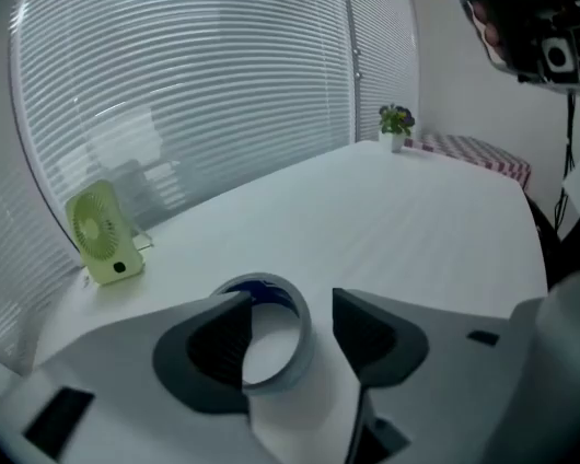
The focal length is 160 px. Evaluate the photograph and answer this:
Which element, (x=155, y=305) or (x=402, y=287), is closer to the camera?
(x=402, y=287)

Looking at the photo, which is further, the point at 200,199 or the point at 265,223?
the point at 200,199

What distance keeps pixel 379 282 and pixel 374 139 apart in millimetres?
835

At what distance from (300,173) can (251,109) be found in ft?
0.71

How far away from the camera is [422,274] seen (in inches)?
6.10

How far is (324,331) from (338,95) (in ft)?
2.31

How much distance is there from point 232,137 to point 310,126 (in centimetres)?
27.1

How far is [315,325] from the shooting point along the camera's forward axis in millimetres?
142

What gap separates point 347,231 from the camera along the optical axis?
0.23m

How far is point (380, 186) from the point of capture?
0.30 meters

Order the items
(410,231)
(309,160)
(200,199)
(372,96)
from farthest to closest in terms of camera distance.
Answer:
(372,96)
(309,160)
(200,199)
(410,231)

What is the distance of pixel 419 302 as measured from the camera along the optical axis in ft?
0.44

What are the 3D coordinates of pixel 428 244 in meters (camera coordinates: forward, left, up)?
(0.181, -0.181, -0.021)

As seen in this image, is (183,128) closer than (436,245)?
No

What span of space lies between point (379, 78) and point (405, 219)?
2.692ft

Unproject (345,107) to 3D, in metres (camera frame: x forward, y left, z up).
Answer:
(0.528, -0.222, 0.489)

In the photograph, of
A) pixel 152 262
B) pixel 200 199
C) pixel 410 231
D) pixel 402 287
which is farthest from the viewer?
pixel 200 199

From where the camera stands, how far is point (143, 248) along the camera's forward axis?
261 millimetres

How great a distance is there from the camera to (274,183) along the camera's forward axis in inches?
14.91

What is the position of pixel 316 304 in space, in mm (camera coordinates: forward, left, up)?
(157, -26, -72)

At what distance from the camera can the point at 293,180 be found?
378 millimetres

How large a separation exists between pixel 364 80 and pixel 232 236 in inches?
31.76

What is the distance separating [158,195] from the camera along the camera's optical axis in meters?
0.33
